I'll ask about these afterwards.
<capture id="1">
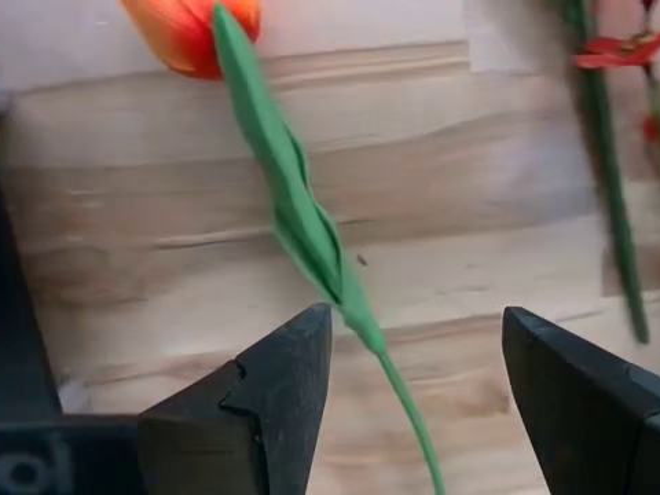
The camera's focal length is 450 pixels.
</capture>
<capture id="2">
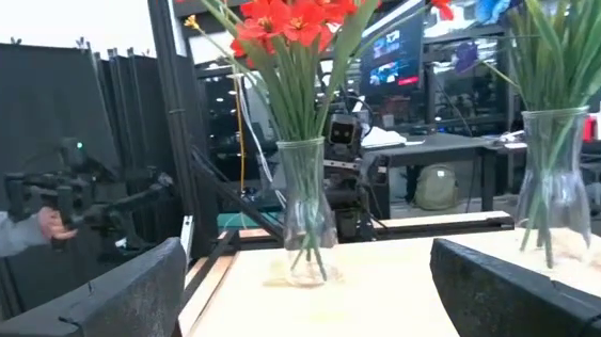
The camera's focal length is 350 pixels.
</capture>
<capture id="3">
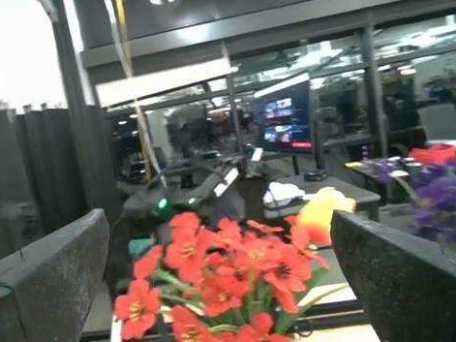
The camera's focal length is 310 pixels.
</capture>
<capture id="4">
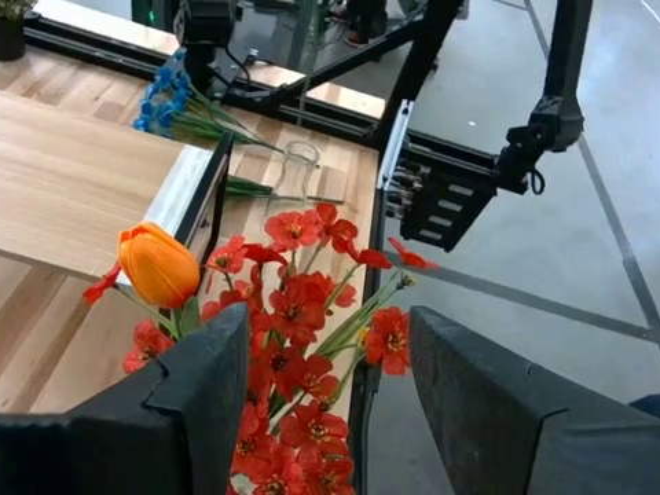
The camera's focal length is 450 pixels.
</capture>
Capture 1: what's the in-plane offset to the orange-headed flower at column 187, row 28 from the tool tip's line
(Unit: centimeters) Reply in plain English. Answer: 6.2 cm left and 7.1 cm up, then it's aligned.
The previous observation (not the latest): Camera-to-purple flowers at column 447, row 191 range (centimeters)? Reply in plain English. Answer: Close to 27.5 cm.
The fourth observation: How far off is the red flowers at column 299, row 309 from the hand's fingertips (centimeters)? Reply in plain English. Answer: 14.5 cm, roughly.
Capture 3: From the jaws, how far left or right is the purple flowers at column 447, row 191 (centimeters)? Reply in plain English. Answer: Something like 21.4 cm right.
